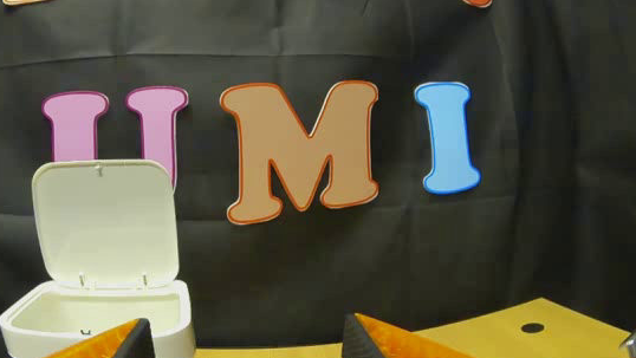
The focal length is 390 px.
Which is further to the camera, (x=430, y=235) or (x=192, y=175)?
(x=430, y=235)

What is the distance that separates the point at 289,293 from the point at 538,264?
0.650 meters

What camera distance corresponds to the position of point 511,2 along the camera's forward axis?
2.632 feet

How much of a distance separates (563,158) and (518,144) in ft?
0.578

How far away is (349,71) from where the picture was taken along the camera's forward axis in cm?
73.5

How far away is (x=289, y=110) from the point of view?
2.237 feet

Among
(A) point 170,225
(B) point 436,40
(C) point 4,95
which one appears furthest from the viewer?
(B) point 436,40

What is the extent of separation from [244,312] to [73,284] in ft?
1.321

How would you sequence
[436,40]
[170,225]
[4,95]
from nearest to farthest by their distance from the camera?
[170,225], [4,95], [436,40]

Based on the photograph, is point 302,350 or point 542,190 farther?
point 542,190

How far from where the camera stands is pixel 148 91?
62.7cm

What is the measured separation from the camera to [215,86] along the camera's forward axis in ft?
2.197

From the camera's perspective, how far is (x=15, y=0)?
1.792 ft

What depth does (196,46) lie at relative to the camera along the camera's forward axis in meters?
0.662

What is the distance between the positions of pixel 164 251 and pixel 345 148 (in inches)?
16.93

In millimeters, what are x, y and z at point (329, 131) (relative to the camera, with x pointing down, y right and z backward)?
(-104, 23, -728)

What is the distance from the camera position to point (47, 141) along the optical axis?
1.956 ft

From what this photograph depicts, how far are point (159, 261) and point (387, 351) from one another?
0.390 meters

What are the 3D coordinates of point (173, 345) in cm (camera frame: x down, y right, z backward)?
(17.7, -12.2, -29.1)

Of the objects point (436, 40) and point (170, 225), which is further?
point (436, 40)

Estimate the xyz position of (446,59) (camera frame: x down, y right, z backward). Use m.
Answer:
(-0.296, 0.303, -0.780)

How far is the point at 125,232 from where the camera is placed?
1.366 feet

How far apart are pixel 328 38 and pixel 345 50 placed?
46 mm
